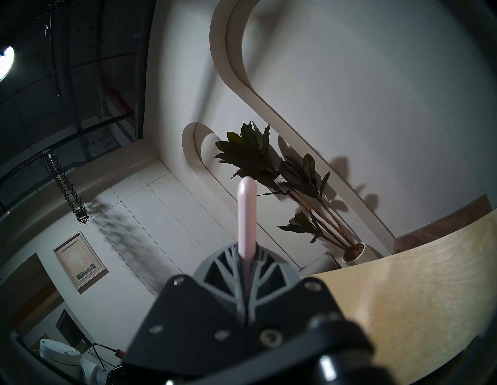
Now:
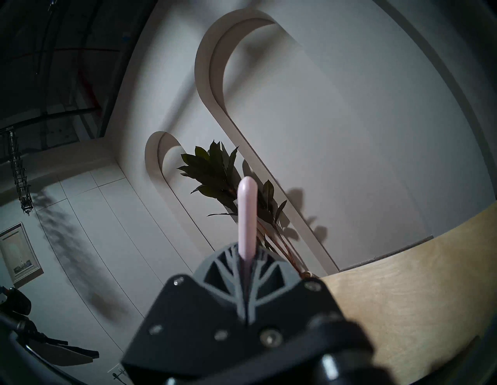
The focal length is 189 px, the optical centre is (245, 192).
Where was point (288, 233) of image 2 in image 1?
[336, 205]
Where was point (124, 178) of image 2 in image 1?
[169, 172]
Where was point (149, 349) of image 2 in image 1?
on the gripper
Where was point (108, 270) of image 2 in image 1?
[169, 258]
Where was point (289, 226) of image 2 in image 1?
[336, 198]
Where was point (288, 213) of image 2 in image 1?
[334, 185]
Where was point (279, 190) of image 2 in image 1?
[321, 161]
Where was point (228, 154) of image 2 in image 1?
[261, 132]
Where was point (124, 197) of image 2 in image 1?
[173, 190]
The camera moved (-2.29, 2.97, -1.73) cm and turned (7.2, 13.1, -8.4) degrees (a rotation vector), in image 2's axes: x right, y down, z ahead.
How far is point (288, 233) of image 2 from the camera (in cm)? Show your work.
Same point in image 1: (336, 205)
Lens distortion: small
Corrected for the turn = (336, 205) rotated by (-7.2, -13.1, 8.4) degrees = (284, 237)
Disparity in x = 284 - 288 = -4 px, too small to triangulate
Depth ≈ 150.5 cm
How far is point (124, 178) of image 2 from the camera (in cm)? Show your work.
Same point in image 1: (169, 172)
Lens distortion: too large to triangulate
Depth ≈ 248.3 cm
